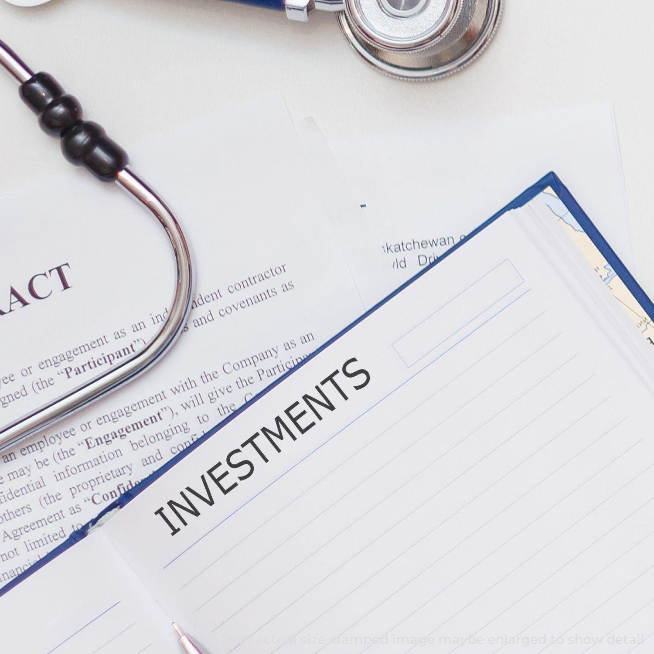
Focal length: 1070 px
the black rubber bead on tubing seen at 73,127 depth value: 29 cm
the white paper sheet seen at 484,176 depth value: 29 cm
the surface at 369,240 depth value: 29 cm
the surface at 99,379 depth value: 29 cm
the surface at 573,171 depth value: 29 cm
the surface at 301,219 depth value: 30 cm
